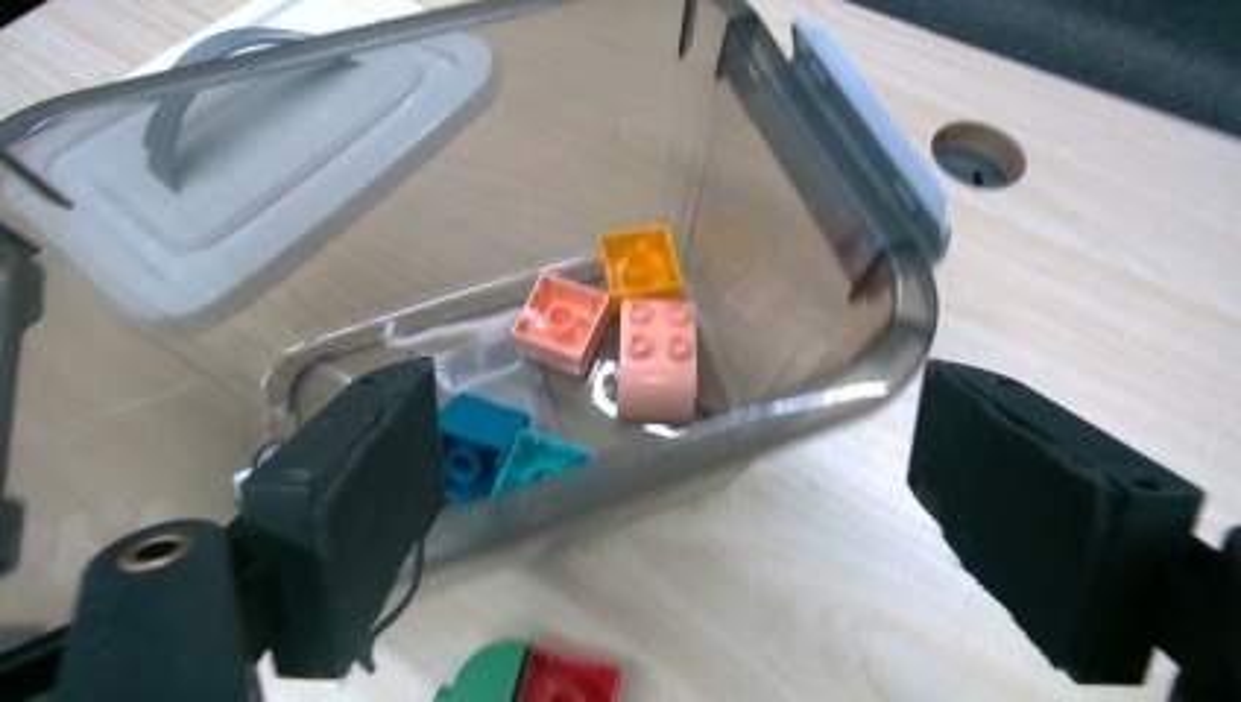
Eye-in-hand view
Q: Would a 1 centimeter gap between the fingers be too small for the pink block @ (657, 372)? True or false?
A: true
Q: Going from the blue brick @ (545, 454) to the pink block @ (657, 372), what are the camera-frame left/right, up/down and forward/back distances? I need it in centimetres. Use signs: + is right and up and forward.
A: (4.4, 3.1, 1.2)
